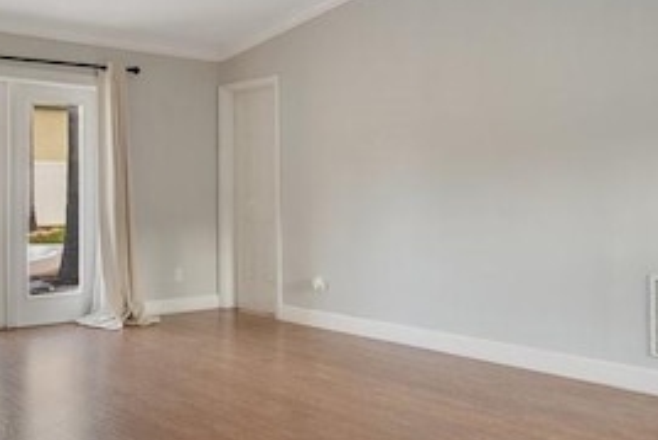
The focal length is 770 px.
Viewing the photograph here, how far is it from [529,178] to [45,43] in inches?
161

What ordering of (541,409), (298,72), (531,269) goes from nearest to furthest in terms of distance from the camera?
(541,409) < (531,269) < (298,72)

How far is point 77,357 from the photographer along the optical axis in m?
5.40

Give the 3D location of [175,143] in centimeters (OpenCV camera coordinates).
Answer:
(-152, -75, 733)

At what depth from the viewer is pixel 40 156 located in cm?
644

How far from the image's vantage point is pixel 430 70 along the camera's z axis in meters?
5.97

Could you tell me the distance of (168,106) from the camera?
23.9ft

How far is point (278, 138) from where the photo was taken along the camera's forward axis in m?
7.18

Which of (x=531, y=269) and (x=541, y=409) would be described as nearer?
(x=541, y=409)

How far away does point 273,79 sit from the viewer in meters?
7.20

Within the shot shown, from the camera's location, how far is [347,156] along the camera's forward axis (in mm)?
6580

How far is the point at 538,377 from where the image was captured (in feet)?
17.4

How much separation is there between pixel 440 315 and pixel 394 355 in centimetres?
48

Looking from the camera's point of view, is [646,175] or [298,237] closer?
[646,175]

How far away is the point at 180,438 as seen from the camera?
12.4ft

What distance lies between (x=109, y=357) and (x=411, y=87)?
3078 mm

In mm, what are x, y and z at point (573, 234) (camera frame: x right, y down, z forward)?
(1537, 81, 5287)

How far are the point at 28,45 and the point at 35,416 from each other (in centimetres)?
355

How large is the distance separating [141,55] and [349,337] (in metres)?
3.24

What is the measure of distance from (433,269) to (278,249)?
1.73 meters

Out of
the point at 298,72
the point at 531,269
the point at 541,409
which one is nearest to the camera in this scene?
the point at 541,409

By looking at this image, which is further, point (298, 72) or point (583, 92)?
point (298, 72)

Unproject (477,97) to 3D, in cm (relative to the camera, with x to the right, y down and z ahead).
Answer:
(103, -90, 572)
